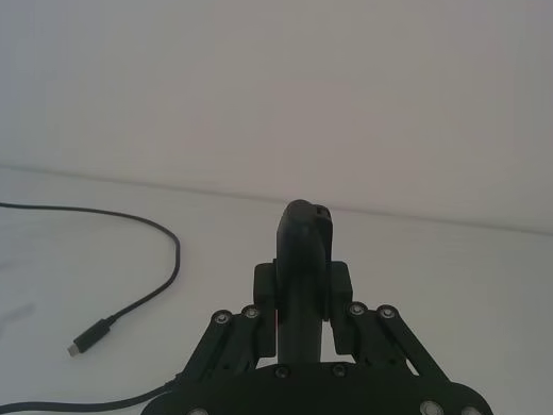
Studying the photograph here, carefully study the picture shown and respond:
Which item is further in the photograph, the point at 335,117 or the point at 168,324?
the point at 335,117

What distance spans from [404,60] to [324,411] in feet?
1.468

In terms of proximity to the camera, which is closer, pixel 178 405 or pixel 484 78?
pixel 178 405

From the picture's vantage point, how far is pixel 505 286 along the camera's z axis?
364 millimetres

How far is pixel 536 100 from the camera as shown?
0.450m

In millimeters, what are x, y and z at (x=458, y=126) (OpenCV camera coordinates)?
(215, -96, 486)

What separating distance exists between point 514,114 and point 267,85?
291 millimetres

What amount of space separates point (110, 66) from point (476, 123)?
18.73 inches

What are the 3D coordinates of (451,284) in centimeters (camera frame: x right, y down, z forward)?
(15.5, 6.8, 36.8)

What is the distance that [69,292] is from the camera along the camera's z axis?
0.373 metres

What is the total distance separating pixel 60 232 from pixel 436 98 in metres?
0.456

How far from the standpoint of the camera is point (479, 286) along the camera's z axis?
365mm

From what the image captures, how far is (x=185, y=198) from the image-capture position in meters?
0.544

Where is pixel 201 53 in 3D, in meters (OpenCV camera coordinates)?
(-0.094, -0.194, 0.523)

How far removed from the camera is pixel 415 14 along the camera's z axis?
1.456 feet

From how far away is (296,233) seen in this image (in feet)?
0.502

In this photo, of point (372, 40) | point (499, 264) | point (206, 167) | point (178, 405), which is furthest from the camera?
point (206, 167)

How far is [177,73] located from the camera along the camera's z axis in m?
0.544

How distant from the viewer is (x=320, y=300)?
16.0cm

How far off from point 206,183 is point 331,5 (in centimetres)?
29.4

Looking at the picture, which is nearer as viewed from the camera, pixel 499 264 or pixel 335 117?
pixel 499 264

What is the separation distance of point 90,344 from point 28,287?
118 millimetres

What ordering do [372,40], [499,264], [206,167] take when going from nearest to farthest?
[499,264] < [372,40] < [206,167]
